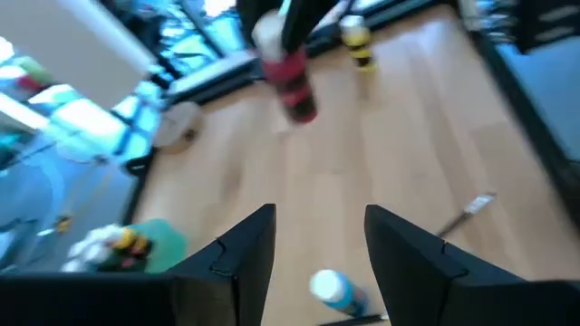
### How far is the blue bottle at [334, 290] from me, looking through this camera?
About 26.6 centimeters.

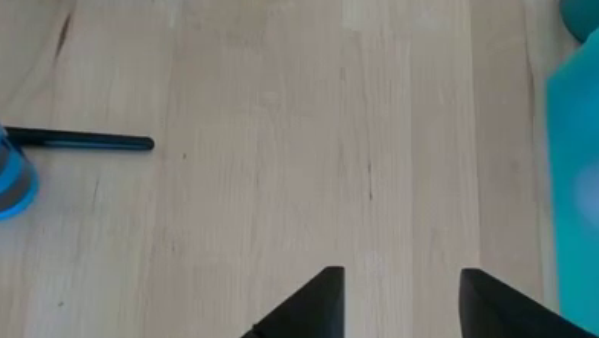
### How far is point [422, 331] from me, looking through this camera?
About 26.9 centimeters.

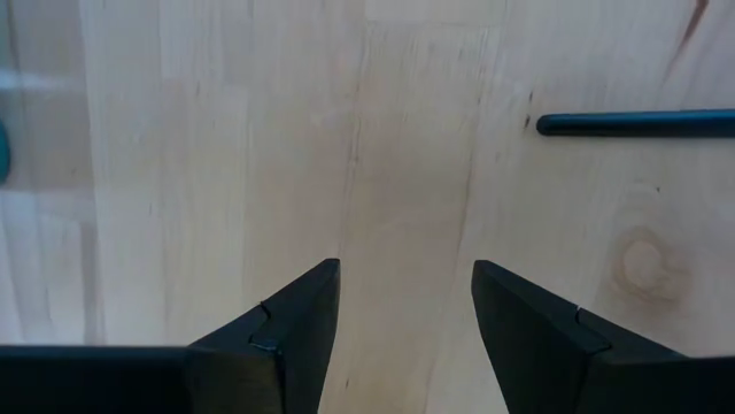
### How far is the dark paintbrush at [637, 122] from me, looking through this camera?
About 11.0 centimeters.

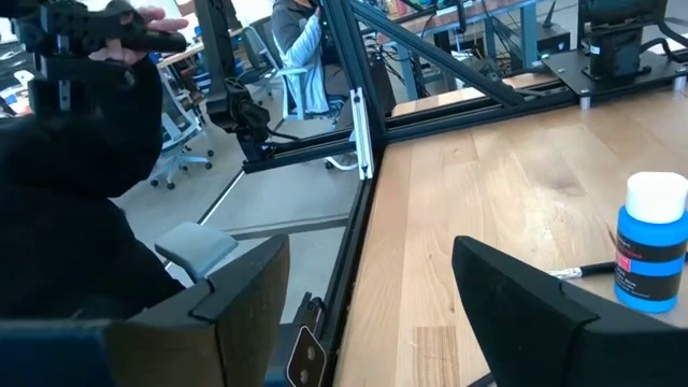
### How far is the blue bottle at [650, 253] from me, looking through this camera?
About 21.5 centimeters.

